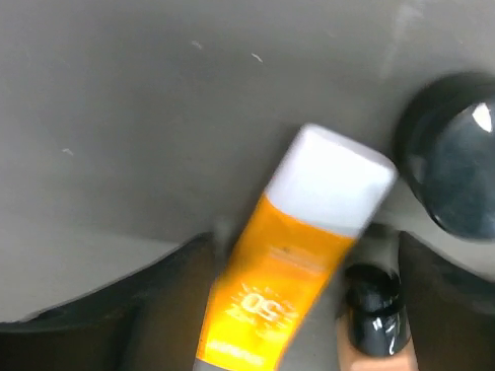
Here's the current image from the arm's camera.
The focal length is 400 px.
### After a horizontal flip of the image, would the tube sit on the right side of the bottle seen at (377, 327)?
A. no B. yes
B

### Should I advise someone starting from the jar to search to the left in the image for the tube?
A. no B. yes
B

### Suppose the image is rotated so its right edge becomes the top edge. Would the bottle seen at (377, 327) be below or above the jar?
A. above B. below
B

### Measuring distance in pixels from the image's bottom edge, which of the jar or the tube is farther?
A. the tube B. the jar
B

